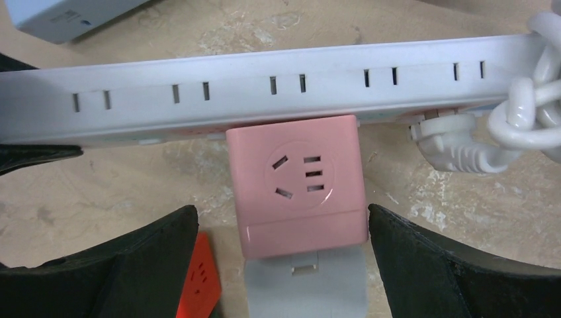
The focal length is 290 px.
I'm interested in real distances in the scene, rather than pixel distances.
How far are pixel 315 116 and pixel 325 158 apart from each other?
1.9cm

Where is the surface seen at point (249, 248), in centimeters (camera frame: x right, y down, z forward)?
(-1.6, 3.6, 12.3)

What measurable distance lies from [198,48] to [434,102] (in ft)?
0.68

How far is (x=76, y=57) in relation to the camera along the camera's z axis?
0.28 m

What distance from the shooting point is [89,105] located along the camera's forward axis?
0.12 m

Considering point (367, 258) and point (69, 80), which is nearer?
point (69, 80)

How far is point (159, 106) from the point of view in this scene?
121 millimetres

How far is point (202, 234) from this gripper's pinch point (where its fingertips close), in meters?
0.12

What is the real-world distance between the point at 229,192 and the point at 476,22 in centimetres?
23.6

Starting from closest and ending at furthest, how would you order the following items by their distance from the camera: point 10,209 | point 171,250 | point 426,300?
point 426,300, point 171,250, point 10,209

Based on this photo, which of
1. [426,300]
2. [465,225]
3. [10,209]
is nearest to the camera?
[426,300]

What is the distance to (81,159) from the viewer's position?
0.921 feet

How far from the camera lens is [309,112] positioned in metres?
0.12

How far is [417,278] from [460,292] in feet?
0.07

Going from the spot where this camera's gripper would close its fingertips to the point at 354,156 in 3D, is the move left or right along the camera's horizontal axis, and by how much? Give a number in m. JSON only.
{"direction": "right", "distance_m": 0.031}

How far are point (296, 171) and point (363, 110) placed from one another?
40 millimetres

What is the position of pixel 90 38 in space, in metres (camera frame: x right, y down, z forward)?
(-0.189, -0.121, 0.275)

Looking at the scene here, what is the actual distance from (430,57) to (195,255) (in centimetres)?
20.2

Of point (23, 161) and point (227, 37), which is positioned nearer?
point (23, 161)

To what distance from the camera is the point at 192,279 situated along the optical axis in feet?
0.70

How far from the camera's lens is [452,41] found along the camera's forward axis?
126 millimetres

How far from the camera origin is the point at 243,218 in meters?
0.12

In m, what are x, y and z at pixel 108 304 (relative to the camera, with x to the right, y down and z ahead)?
(-0.046, 0.036, 0.073)

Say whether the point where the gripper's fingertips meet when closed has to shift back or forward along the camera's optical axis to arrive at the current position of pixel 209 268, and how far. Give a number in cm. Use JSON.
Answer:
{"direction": "forward", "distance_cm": 9.1}

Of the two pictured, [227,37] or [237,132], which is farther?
[227,37]

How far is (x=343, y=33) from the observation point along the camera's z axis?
0.23m

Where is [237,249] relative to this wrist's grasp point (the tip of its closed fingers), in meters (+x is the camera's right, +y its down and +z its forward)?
(-0.041, 0.050, 0.104)
